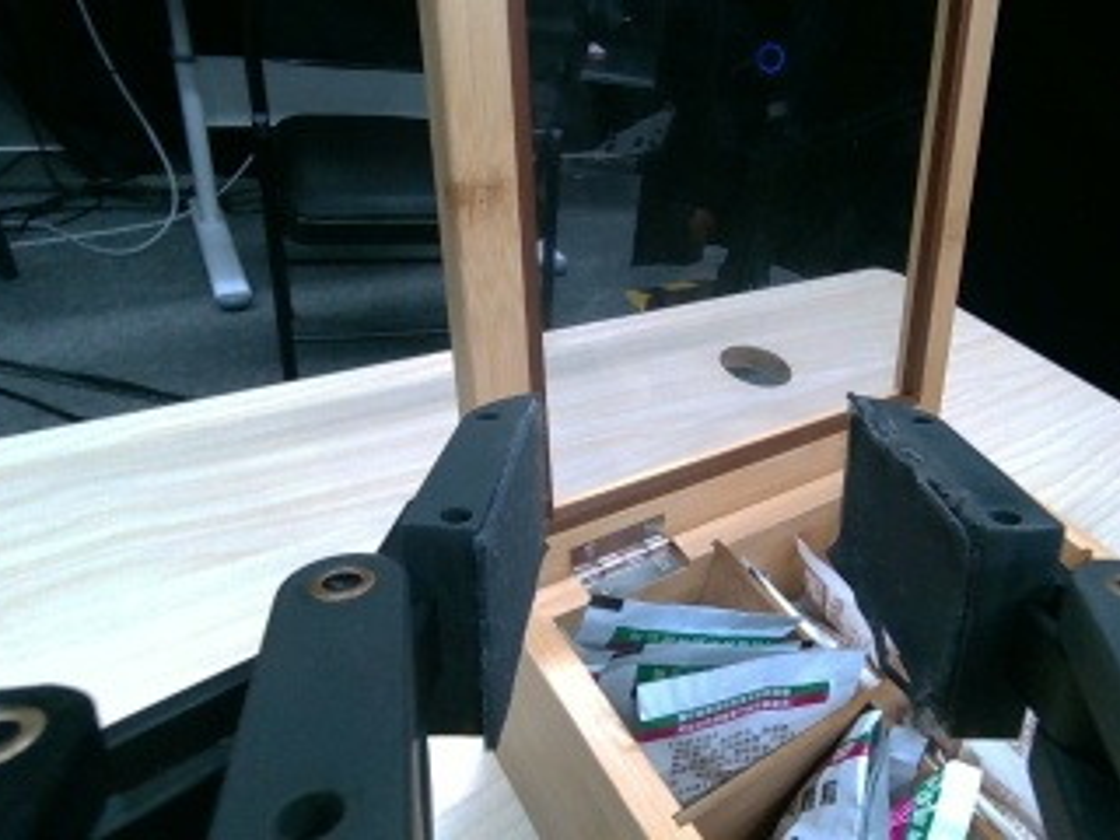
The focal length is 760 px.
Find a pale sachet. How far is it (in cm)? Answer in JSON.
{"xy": [722, 712], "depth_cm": 21.0}
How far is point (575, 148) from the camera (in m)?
0.21
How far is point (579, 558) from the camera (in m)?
0.24
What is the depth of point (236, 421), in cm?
38.3
